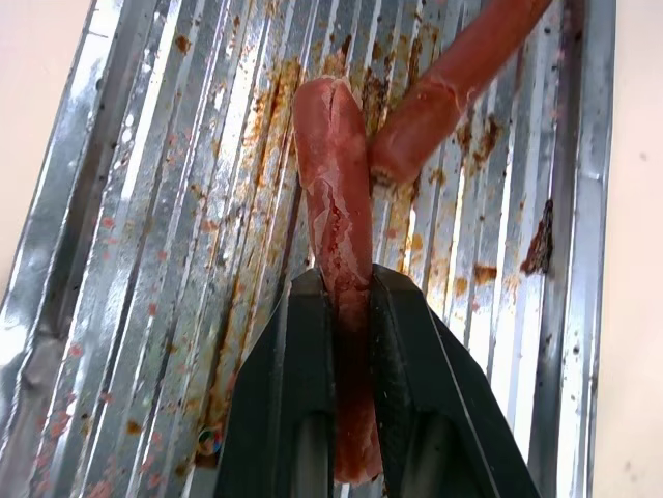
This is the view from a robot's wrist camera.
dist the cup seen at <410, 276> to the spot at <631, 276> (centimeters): no cup visible
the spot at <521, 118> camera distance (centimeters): 11
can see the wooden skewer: 0
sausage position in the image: <338, 208>
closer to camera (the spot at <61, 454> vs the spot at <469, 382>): spot at <469, 382>
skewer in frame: 0
